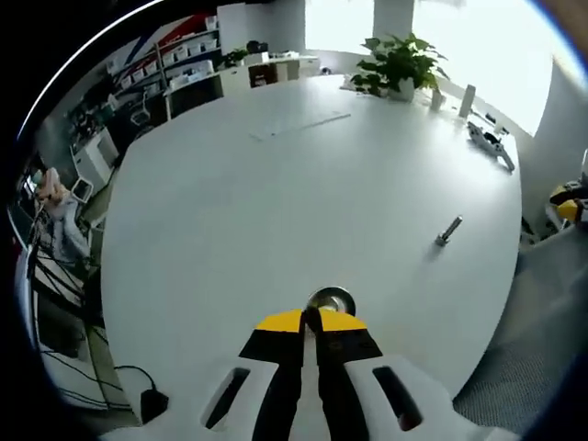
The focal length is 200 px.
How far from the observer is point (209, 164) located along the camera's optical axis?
36.5cm

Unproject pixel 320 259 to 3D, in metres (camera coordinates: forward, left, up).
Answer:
(0.236, -0.017, -0.043)

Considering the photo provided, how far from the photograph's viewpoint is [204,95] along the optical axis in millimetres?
2974

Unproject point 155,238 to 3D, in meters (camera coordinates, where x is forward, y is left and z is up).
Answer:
(0.255, 0.255, -0.023)

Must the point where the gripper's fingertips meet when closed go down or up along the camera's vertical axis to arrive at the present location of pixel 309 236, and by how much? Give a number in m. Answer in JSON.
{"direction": "up", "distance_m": 0.035}

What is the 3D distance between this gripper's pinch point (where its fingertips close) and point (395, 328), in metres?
0.135

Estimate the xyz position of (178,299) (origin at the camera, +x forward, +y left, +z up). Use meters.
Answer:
(0.199, 0.166, -0.098)

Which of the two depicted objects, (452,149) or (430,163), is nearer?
(430,163)

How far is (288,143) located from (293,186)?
14.1 centimetres

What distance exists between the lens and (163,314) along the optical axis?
184 mm

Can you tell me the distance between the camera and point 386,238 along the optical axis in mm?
252

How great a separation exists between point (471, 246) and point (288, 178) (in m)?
0.339

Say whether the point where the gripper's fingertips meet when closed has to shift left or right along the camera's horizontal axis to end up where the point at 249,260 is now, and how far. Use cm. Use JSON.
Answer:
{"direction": "left", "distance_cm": 6.9}

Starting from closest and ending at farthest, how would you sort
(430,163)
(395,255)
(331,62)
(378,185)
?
(395,255) → (378,185) → (430,163) → (331,62)

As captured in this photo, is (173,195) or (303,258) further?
(173,195)

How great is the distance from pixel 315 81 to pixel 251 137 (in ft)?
2.260

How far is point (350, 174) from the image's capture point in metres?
0.332

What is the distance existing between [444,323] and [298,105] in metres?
0.679

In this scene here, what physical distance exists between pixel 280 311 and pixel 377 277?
121 mm

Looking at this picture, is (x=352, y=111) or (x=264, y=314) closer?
(x=264, y=314)

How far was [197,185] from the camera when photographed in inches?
12.91

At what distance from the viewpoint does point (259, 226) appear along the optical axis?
26.7 centimetres

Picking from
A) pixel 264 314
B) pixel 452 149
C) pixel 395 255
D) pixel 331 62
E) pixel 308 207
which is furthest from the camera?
pixel 331 62

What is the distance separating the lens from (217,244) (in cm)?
24.9

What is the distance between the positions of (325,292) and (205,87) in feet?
14.692

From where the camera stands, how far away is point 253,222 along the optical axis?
271 mm

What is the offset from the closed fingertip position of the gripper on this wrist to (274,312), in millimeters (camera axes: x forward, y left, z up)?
(73, 33, -47)
